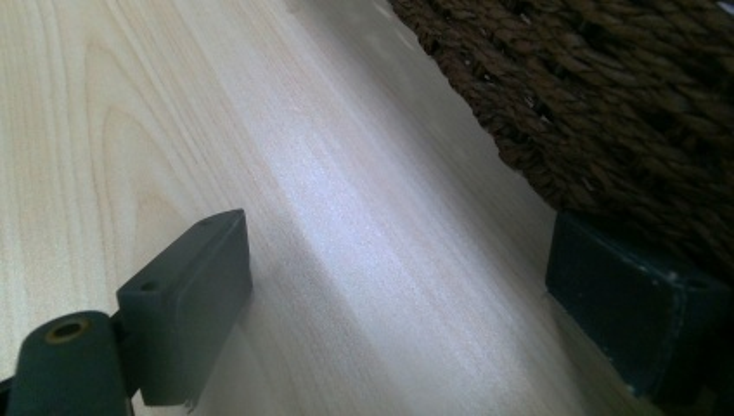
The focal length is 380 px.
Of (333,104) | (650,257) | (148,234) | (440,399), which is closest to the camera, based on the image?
(650,257)

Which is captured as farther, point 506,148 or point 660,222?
point 506,148

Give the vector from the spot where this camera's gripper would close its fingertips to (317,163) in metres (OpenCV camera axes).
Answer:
(-0.024, -0.023, 0.009)

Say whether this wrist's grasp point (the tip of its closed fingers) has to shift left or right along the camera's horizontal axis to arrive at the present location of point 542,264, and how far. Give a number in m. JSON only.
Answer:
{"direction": "right", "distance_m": 0.041}

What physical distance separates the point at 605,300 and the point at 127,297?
8.4 cm

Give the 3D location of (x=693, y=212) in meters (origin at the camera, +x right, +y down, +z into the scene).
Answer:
(0.057, 0.001, 0.065)

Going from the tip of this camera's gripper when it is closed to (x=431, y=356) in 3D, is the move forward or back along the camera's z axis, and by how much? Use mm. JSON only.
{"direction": "back", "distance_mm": 19}

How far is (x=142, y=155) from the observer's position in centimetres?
12.5

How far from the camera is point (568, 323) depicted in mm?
94

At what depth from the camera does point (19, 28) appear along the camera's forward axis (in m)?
0.158

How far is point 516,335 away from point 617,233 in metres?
0.037

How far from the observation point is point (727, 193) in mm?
65

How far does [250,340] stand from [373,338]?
3.2 centimetres

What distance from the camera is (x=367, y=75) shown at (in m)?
0.140

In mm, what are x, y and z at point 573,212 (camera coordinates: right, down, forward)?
(45, 1, 81)

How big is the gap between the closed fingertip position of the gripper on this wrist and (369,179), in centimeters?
2.0

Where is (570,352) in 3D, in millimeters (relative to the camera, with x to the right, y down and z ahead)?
(52, 36, 94)

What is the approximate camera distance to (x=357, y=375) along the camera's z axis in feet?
0.300

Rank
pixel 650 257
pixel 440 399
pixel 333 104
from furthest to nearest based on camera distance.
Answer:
pixel 333 104
pixel 440 399
pixel 650 257

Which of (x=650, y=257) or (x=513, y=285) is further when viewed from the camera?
(x=513, y=285)

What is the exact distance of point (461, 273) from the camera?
103 millimetres

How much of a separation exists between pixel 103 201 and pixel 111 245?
0.054ft

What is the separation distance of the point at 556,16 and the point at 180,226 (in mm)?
114

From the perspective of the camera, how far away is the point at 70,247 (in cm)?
11.0

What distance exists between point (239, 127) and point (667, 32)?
116 mm

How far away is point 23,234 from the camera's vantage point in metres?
0.112

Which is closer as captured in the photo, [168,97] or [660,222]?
[660,222]
